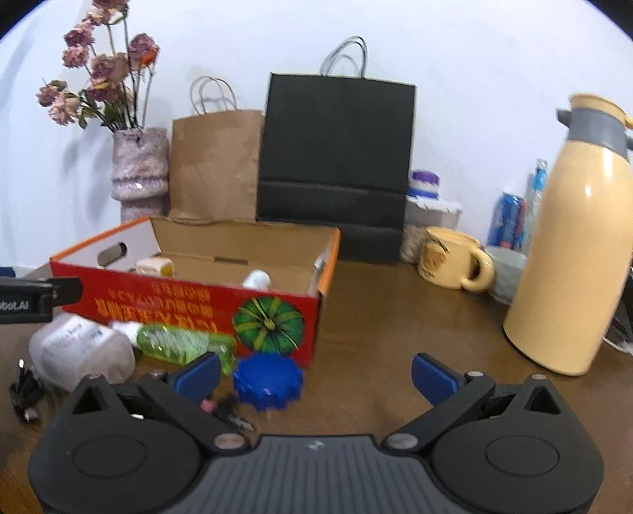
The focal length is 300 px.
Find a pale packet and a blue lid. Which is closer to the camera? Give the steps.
Pale packet: at (81, 354), depth ≈ 16.0 cm
Blue lid: at (268, 381), depth ≈ 20.3 cm
Compare the depths: 16.0 < 20.3
Closer to the camera: pale packet
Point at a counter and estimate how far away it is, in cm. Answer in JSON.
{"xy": [395, 336], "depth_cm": 30.5}
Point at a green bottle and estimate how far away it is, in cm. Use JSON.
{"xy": [182, 344], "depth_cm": 21.7}
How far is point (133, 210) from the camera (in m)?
0.508
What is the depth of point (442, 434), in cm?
5.9
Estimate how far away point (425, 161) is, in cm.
54.8
